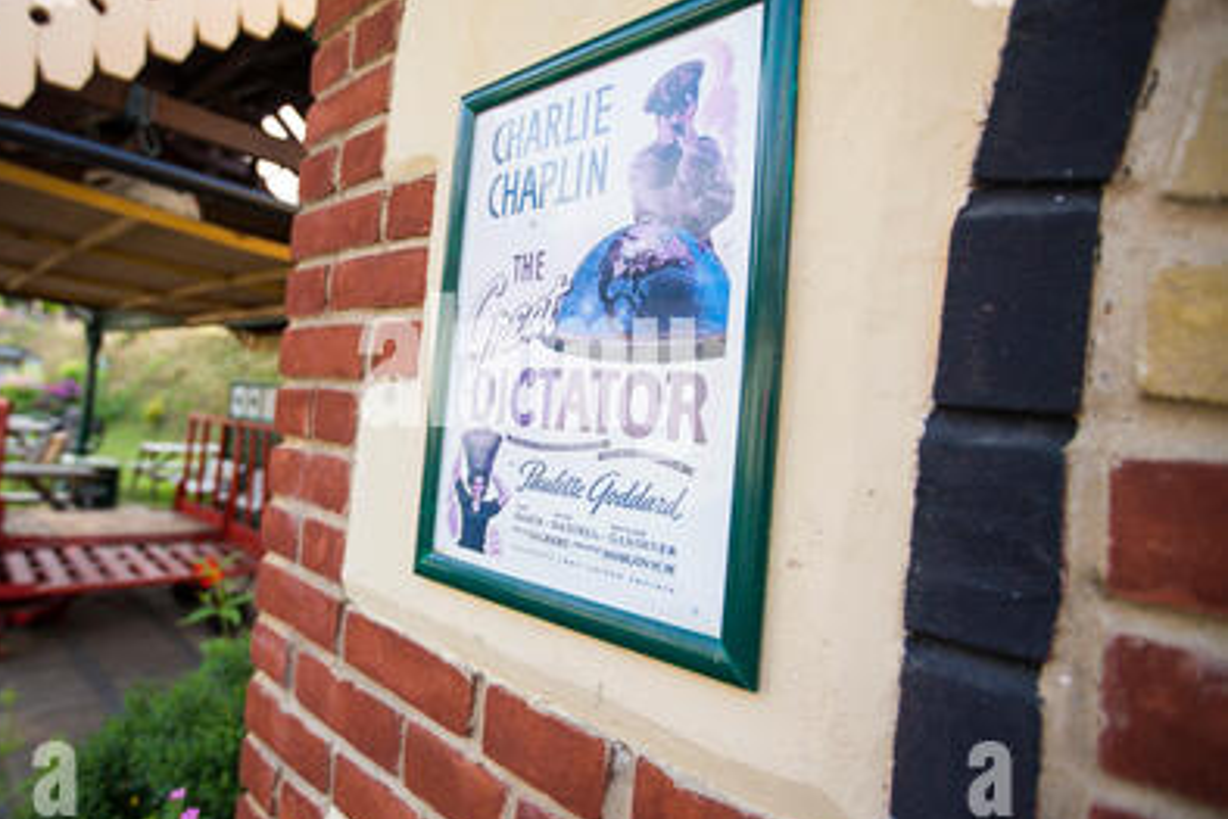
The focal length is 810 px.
Q1. Find the distance between the green picture frame and the camera. (Unit: cm) Tell me briefly.
A1. The green picture frame sits 77.3 centimeters from the camera.

Q2. Depth comparison between pixel (603, 384) and pixel (790, 203): which is farther? Answer in a sentence.
A2. Of the two, pixel (603, 384) and pixel (790, 203), the farther is pixel (603, 384).

Q3. which is deeper pixel (422, 745) or the framed poster at (621, 331)
Answer in a sentence.
A3. In this photo, of pixel (422, 745) and the framed poster at (621, 331), the more distant one is pixel (422, 745).

Q4. For this image, determine the depth of pixel (914, 437). (Unit: cm) Tell me briefly.
A4. Measured from the camera, pixel (914, 437) is 69.1 centimeters away.

